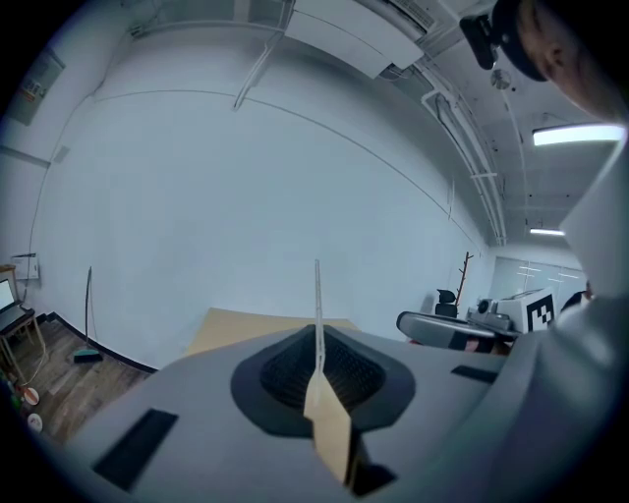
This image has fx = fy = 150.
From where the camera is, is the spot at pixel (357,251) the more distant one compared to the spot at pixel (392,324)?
No
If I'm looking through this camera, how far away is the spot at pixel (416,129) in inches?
46.8 inches
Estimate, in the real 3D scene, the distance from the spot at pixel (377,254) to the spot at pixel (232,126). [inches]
52.6 inches
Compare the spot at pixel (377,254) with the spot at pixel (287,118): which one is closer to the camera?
The spot at pixel (287,118)
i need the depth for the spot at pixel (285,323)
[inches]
32.9 inches
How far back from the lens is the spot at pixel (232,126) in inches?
25.5 inches
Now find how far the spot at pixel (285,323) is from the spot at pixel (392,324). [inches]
44.9 inches
